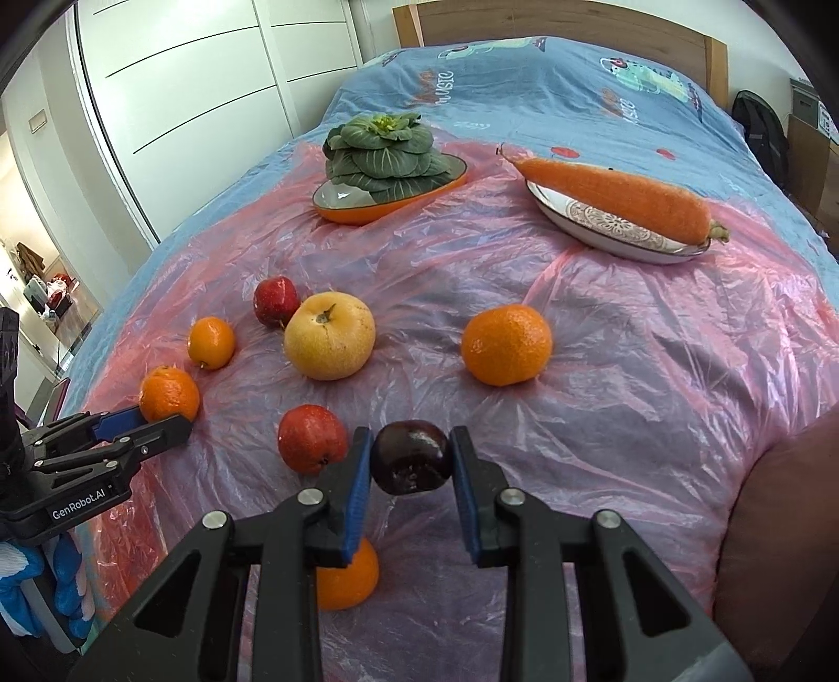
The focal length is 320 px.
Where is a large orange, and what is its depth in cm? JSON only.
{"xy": [508, 342], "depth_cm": 14.2}
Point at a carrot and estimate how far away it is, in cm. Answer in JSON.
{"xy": [668, 209], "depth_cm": 18.1}
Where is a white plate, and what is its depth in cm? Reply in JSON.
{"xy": [665, 249], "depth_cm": 18.2}
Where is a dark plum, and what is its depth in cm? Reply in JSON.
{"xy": [409, 455], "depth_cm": 10.5}
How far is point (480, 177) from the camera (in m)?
0.278
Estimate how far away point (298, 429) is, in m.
0.136
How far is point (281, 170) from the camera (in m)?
0.505
